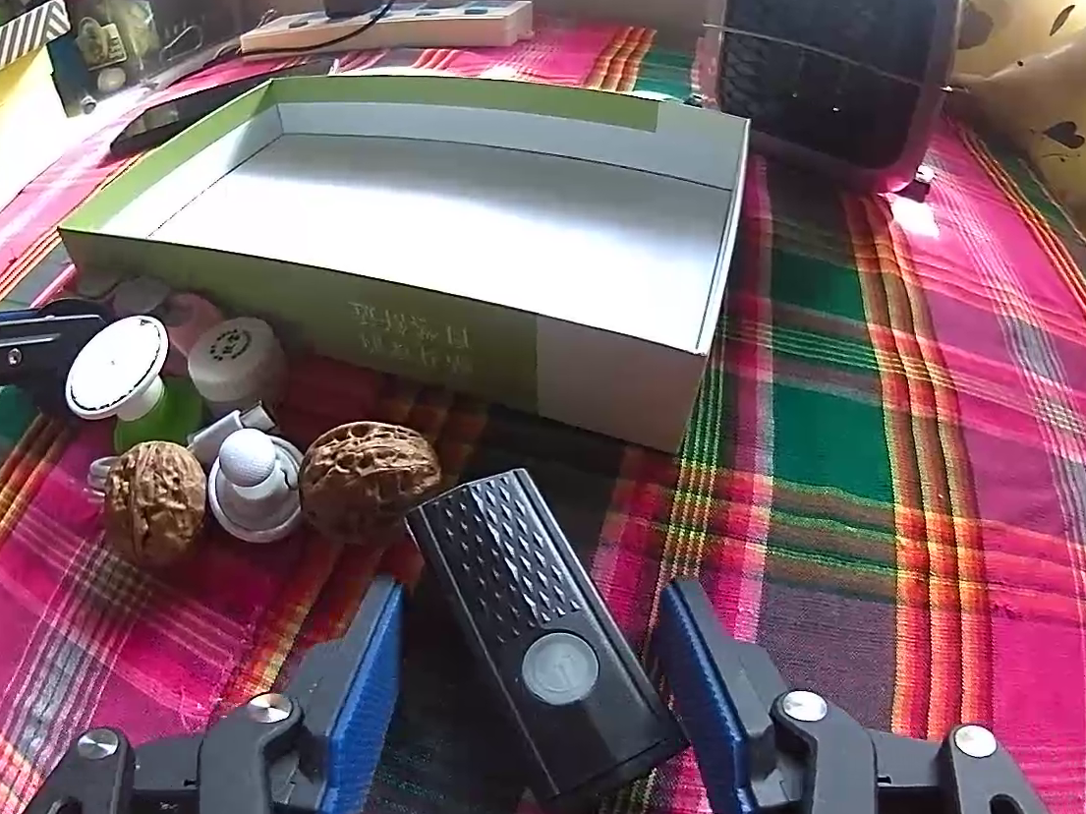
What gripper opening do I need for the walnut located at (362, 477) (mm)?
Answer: 30mm
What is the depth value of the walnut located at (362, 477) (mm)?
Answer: 117mm
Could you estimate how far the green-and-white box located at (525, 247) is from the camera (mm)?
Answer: 205mm
